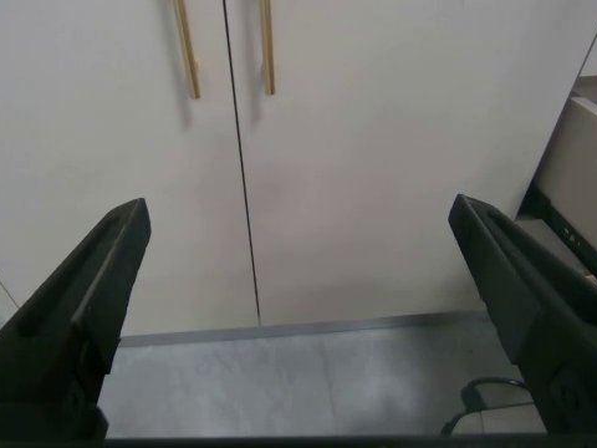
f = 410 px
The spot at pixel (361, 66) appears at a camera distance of 19.3 in.
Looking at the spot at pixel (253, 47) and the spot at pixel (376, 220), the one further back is the spot at pixel (376, 220).
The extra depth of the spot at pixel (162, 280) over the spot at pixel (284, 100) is 7.2 in.
